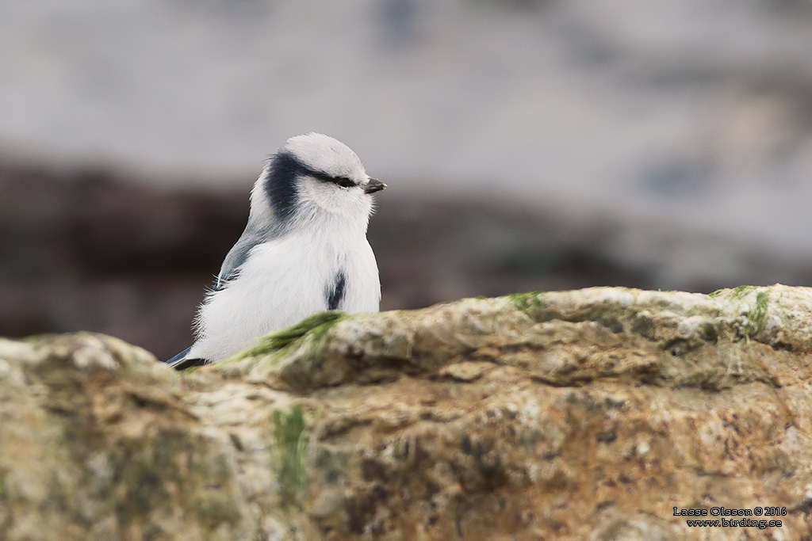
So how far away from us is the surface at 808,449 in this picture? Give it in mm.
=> 194 mm
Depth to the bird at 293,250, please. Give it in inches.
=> 9.4 in
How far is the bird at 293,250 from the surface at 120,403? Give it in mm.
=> 79 mm
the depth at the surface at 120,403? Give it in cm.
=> 16.8 cm
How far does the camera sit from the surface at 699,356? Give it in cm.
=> 19.5 cm
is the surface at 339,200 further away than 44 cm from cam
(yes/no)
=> no
